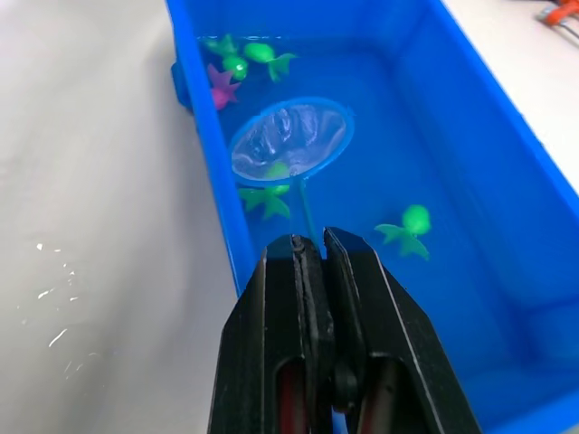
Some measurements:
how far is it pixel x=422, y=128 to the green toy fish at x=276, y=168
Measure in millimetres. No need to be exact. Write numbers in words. one hundred thirty-six millimetres
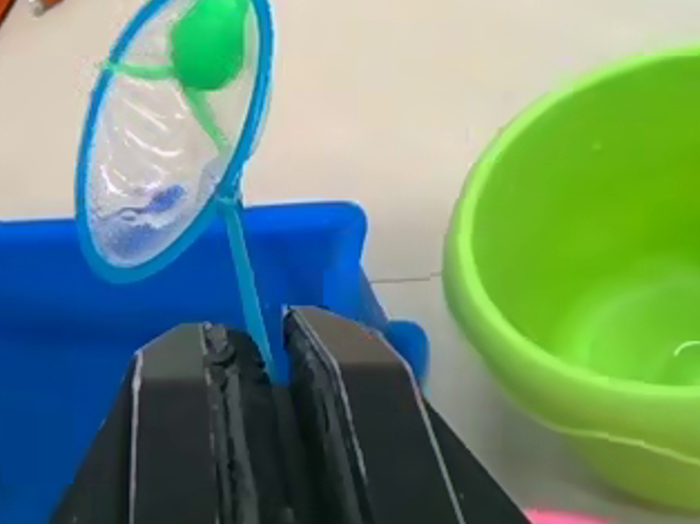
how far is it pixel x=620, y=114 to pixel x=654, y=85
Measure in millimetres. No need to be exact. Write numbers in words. twelve millimetres
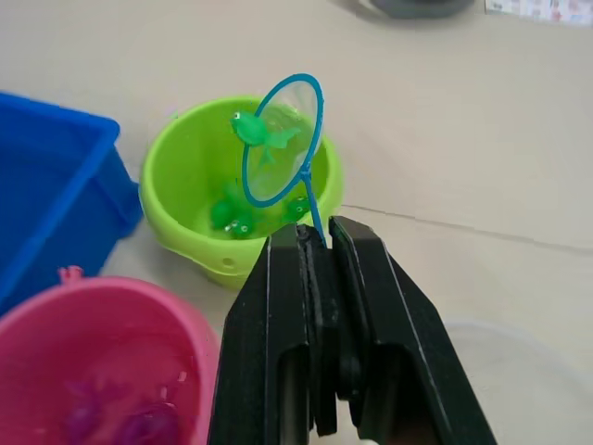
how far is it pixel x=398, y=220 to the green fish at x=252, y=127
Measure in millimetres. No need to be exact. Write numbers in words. one hundred sixty-six millimetres
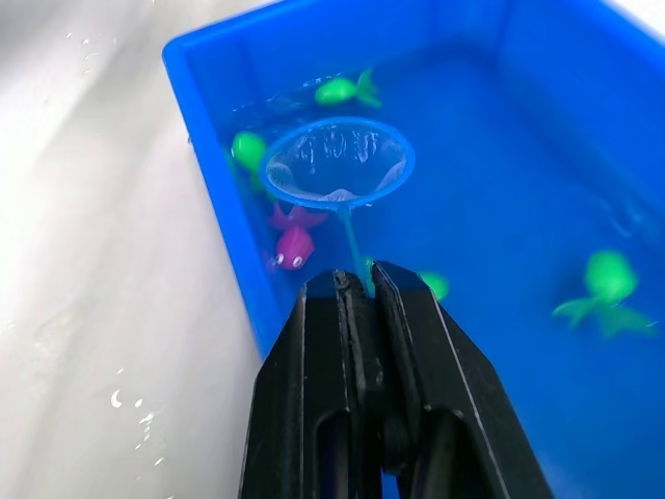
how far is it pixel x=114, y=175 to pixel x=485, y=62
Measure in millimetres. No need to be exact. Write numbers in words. two hundred forty-eight millimetres
